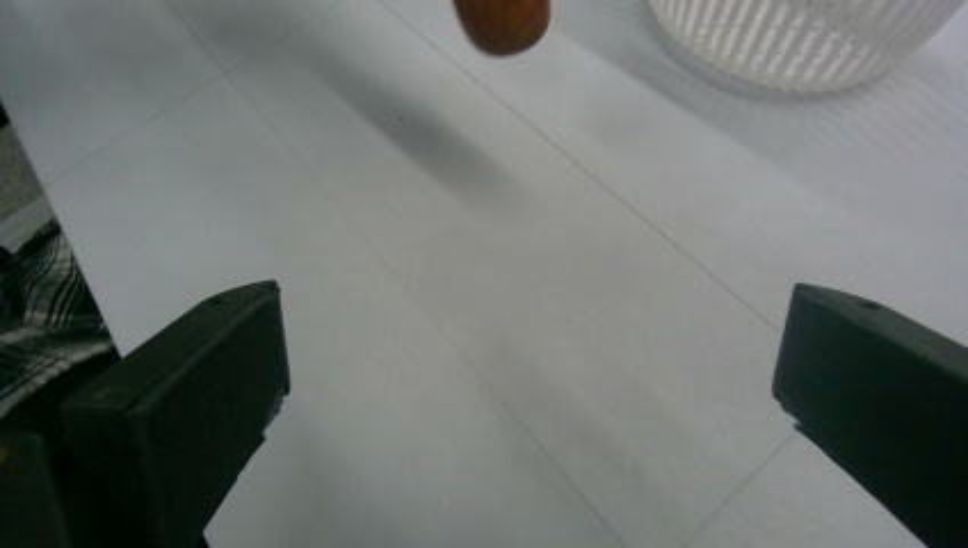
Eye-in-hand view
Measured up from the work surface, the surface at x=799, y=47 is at 0.031 metres.
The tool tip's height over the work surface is 0.079 metres.
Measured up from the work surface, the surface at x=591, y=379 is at 0.000 metres.
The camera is 0.184 metres above the work surface.
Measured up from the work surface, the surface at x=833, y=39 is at 0.035 metres.
